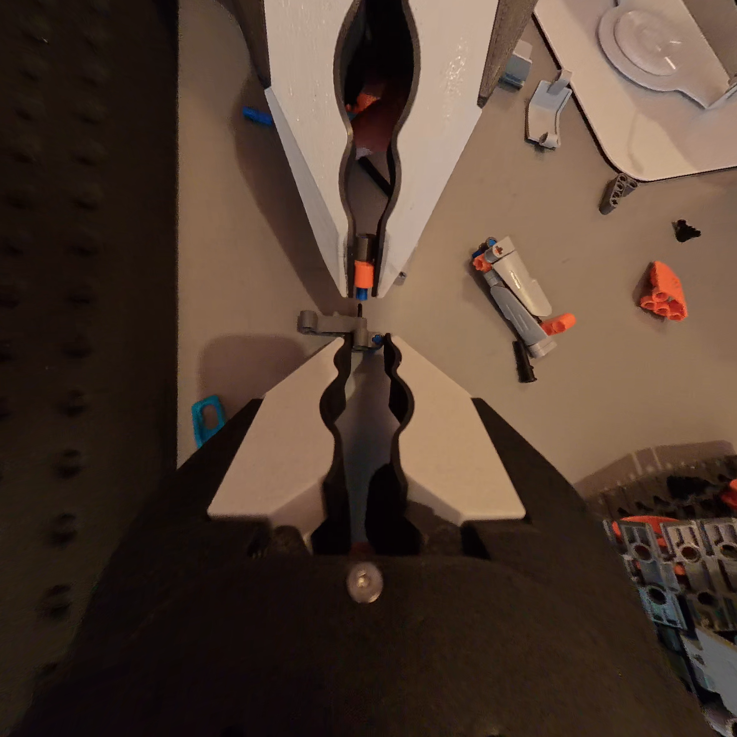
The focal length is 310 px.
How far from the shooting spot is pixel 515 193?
0.663 feet

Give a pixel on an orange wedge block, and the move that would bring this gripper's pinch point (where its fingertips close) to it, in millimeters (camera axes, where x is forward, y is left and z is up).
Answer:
(664, 296), offset (34, -178, 28)

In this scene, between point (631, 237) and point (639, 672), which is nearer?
point (639, 672)

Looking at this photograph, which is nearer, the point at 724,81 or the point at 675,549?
the point at 675,549

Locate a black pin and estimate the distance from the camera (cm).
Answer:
(524, 362), 16.9 cm

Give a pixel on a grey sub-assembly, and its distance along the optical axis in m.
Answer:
(515, 294), 0.166 m

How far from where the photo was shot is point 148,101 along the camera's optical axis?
0.15 m

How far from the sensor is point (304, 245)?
168mm

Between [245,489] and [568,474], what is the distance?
0.552ft

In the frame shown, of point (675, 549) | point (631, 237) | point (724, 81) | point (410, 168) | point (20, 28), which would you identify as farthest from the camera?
point (724, 81)

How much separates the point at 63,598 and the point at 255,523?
0.10 meters

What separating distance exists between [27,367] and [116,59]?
0.15m

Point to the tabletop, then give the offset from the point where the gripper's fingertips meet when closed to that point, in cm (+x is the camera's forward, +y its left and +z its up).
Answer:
[491,376], offset (1.8, -6.7, -1.9)

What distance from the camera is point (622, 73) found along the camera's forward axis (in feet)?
0.79

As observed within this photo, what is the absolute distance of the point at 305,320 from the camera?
148 mm

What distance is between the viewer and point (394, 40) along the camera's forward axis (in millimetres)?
107

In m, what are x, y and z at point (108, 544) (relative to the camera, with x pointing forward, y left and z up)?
(0.108, 0.091, -0.061)

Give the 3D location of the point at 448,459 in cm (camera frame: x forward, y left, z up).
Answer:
(7.5, -1.9, -2.2)

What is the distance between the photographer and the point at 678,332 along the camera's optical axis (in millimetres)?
200

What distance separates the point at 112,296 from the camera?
0.13m

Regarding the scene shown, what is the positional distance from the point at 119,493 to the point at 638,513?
242 mm
